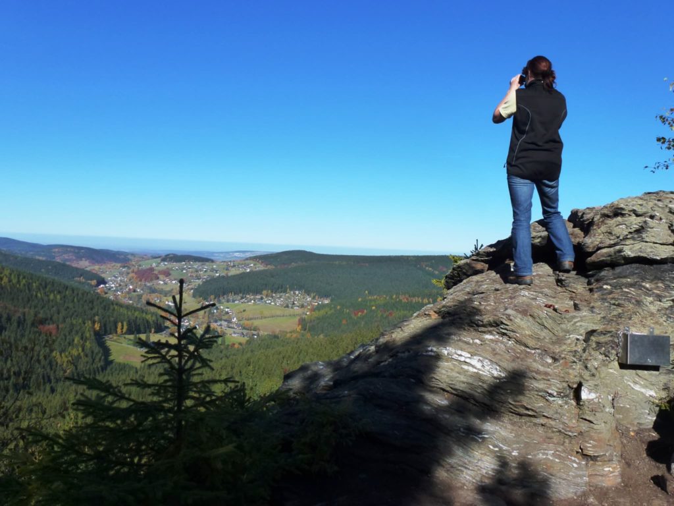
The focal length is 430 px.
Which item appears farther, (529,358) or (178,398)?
(529,358)

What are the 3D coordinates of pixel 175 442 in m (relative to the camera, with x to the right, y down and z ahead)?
(-1.45, 1.70, 3.84)

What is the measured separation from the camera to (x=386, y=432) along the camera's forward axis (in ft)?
18.0

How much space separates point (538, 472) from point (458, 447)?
109 cm

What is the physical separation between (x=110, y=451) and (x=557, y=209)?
8.85 m

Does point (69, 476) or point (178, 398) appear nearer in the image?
point (69, 476)

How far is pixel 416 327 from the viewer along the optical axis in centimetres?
859

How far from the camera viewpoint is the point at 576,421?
6.30 metres

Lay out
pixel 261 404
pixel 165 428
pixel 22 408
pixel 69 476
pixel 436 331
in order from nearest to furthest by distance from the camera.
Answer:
pixel 69 476
pixel 165 428
pixel 261 404
pixel 436 331
pixel 22 408

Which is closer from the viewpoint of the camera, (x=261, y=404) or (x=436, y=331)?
(x=261, y=404)

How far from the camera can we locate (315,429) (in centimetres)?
506

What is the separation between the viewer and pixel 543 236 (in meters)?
10.6

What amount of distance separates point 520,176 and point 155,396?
24.1 ft

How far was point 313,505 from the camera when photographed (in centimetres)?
457

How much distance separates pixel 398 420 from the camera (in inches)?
226

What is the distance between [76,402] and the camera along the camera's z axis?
370 centimetres

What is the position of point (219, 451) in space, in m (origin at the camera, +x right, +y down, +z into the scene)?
(-0.93, 1.58, 3.39)

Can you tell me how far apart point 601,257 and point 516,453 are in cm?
555

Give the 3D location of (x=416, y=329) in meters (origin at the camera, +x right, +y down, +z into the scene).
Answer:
(1.60, 1.52, 8.50)

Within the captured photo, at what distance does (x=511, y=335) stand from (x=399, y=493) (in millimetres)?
3832

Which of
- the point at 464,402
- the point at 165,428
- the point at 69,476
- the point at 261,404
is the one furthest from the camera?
the point at 464,402

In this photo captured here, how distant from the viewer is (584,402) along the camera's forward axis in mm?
6516

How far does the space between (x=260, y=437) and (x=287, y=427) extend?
3.29ft
